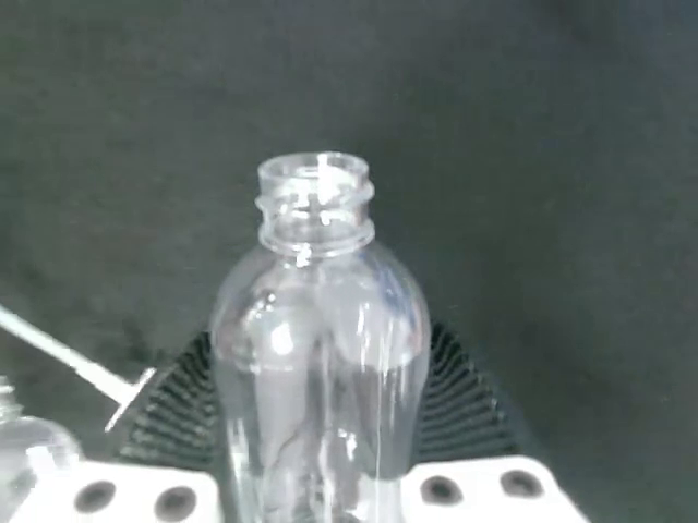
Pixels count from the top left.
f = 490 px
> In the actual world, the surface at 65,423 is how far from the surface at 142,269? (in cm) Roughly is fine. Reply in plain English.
Just about 6 centimeters.
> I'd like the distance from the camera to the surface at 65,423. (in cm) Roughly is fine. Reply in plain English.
About 17 centimeters from the camera.
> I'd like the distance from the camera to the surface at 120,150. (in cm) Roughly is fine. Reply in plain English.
16 centimeters.
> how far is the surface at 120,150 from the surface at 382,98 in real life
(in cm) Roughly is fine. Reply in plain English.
Around 9 centimeters, point to point.
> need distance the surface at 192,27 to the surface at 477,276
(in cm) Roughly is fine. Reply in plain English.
My estimate is 13 centimeters.
